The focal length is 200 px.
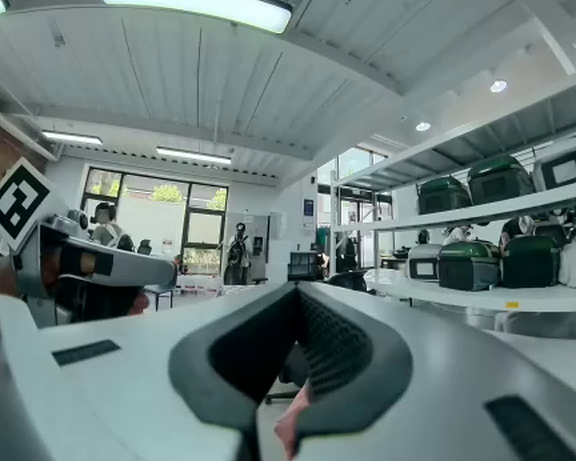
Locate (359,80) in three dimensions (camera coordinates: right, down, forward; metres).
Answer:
(0.612, -1.273, 1.364)

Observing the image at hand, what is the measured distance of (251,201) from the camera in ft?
15.274

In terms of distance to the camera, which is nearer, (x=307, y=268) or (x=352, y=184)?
(x=352, y=184)

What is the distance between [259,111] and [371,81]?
1.431 m

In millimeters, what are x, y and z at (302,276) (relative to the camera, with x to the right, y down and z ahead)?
(314, 1062, 4679)

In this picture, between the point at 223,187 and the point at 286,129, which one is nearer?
the point at 286,129

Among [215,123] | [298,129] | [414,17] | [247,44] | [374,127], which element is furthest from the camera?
[298,129]

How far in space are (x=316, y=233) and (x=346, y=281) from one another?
4.178 metres

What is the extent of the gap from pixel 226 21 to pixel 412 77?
67.28 inches

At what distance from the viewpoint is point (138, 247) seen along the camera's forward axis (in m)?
3.930

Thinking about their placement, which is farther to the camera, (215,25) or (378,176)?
(378,176)

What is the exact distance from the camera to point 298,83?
1.696 meters

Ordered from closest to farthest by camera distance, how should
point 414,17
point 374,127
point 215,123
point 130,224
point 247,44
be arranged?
point 414,17
point 247,44
point 374,127
point 215,123
point 130,224

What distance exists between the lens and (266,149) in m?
2.989

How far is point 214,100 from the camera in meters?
2.019

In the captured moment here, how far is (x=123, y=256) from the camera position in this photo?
154mm

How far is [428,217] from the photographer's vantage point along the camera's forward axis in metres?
0.945

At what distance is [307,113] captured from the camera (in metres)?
2.239

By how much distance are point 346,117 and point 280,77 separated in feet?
3.421

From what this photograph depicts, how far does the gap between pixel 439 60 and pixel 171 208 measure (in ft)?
16.924

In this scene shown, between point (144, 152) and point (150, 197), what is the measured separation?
100.7cm

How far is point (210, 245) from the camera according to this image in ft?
14.994

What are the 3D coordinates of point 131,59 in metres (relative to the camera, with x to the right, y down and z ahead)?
(-1.614, -1.585, 1.270)
